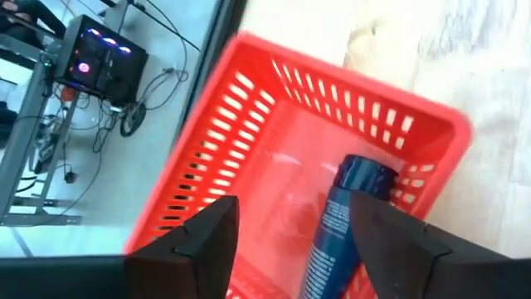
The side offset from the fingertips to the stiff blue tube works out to 4 cm right.
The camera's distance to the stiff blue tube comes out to 13 cm.
